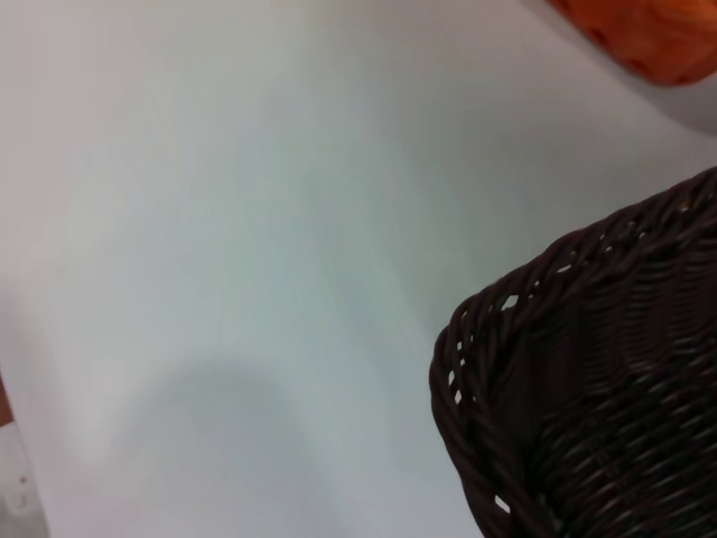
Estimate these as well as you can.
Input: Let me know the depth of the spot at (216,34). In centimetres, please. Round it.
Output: Depth: 34 cm.
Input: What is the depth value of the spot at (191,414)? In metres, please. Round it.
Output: That's 0.28 m.
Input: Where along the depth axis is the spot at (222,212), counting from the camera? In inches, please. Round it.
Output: 12 in, roughly.
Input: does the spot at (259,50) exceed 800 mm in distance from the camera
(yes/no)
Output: No.
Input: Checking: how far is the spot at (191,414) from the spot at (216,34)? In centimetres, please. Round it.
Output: They're about 19 cm apart.
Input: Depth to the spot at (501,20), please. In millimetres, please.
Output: 338 mm.
